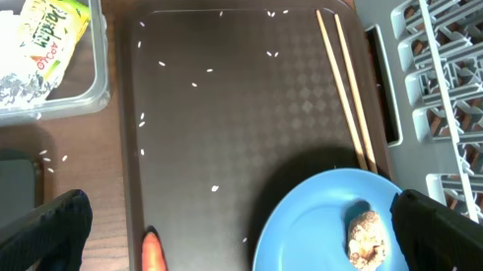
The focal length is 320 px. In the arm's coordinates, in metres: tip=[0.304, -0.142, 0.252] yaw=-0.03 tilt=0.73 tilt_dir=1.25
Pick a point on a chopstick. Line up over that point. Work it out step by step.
Chopstick: at (321, 24)
Going straight down, the gripper lands at: (182, 181)
Gap right in the image ~ 0.165 m
Gap up in the image ~ 0.195 m
Image right, in the arm's axes = (cos(yaw), sin(yaw)) = (cos(-0.03), sin(-0.03)) = (1.000, -0.030)
Image up, in the arm's axes = (-sin(yaw), cos(yaw)) = (0.030, 1.000)
Move = gap right * image right + gap up * image up = 0.165 * (1.000, -0.030) + 0.195 * (0.030, 1.000) = (0.171, 0.190) m
Target = tip + move = (0.304, -0.142) + (0.171, 0.190) = (0.475, 0.048) m
Distance to move = sqrt(0.171**2 + 0.190**2) = 0.256 m
Lined up before the move (within 0.02 m)? 0.256 >= 0.02, so no
